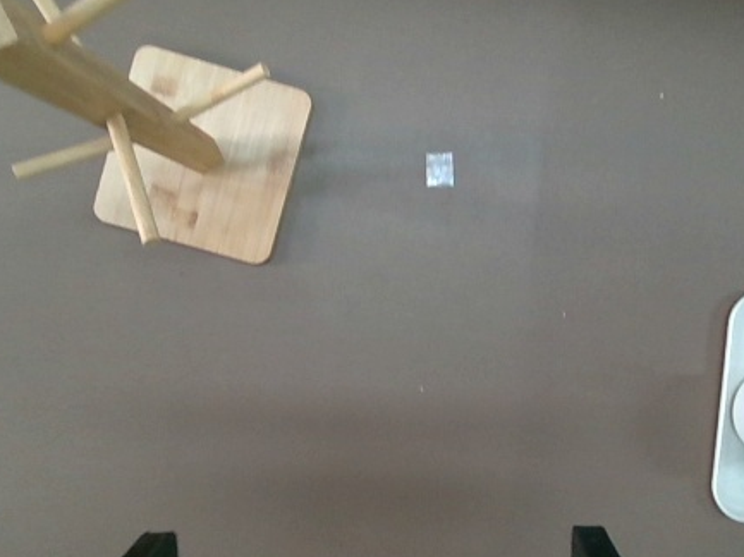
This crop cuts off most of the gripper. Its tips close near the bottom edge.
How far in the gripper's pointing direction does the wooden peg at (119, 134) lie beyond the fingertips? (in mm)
213
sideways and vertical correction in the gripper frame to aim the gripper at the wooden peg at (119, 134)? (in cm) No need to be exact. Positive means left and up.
(16, 13)
